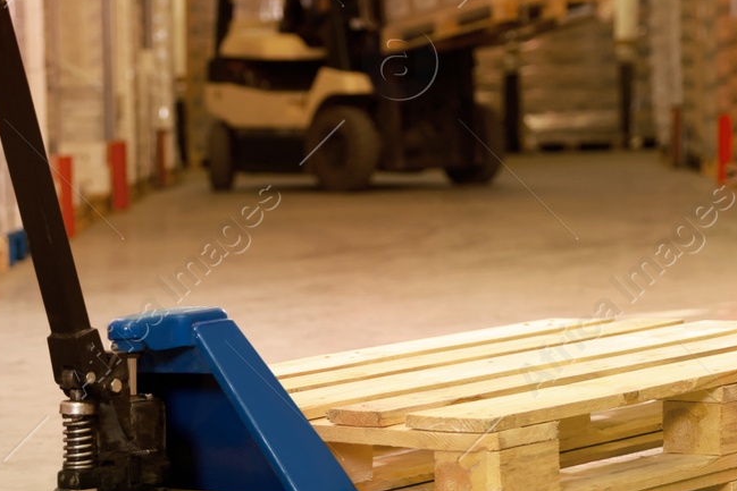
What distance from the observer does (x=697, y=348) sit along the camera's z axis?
3.81m

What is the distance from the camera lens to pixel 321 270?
8981 mm

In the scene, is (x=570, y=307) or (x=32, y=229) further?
(x=570, y=307)

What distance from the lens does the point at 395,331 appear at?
22.4ft

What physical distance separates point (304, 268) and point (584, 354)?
5.38 metres

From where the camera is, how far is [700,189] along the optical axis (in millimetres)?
13859

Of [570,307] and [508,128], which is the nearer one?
[570,307]

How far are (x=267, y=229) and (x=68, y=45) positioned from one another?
9.96ft

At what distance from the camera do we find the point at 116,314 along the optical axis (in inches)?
300

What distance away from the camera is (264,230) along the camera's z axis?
11.2 m

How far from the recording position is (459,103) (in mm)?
14410

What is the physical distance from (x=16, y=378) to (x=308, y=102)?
329 inches

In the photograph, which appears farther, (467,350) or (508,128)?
(508,128)

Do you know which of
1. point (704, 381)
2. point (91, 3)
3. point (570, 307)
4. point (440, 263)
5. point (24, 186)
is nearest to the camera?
point (24, 186)

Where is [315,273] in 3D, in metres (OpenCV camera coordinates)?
(-0.27, 0.14, 8.85)

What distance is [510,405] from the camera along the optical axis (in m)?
3.14

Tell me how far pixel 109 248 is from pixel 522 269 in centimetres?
268

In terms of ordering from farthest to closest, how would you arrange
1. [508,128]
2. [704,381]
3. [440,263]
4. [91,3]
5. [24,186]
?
1. [508,128]
2. [91,3]
3. [440,263]
4. [704,381]
5. [24,186]

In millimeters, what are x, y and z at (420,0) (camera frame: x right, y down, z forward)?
(375, -1802, 13210)

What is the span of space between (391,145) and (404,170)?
0.76 feet

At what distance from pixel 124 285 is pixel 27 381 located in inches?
107

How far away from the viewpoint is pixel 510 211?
12.2m

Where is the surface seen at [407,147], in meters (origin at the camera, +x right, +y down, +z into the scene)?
(0.30, -0.78, 14.28)
